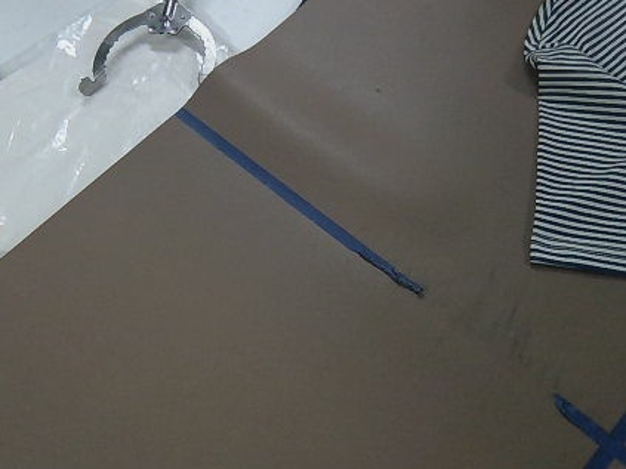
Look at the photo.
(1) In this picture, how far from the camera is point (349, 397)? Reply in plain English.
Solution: Point (349, 397) sits 45 centimetres from the camera.
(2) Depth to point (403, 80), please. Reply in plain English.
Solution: Measured from the camera, point (403, 80) is 57 centimetres away.
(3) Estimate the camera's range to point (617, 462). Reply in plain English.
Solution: The camera depth at point (617, 462) is 42 centimetres.
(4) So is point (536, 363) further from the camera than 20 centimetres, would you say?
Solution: yes
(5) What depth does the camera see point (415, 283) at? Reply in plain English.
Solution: From the viewpoint of this photo, point (415, 283) is 48 centimetres away.
